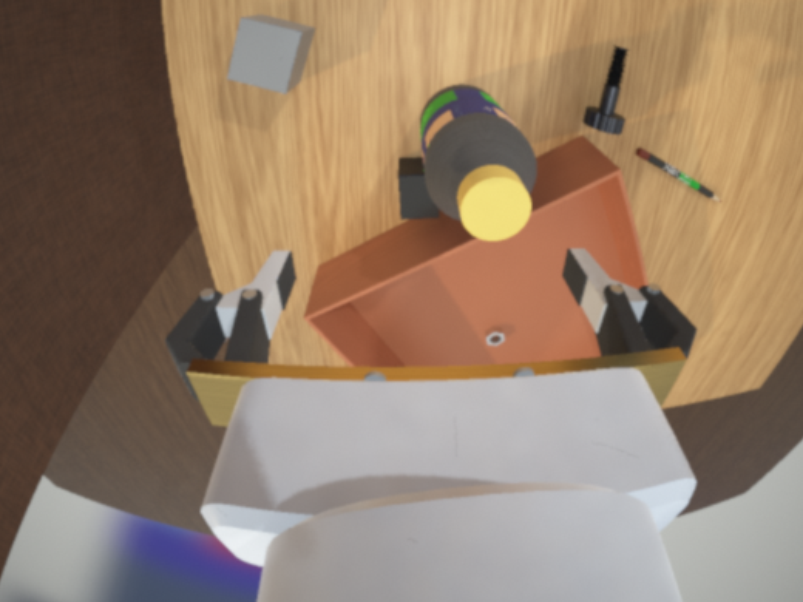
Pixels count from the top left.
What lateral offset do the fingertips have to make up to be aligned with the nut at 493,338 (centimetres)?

Right: 7.2 centimetres

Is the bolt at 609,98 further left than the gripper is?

Nope

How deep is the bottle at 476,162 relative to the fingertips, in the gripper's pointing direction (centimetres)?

Approx. 4.1 centimetres

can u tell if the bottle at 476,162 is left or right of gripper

Right

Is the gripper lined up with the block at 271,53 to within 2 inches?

Nope

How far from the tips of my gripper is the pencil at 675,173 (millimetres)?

Approx. 249 millimetres

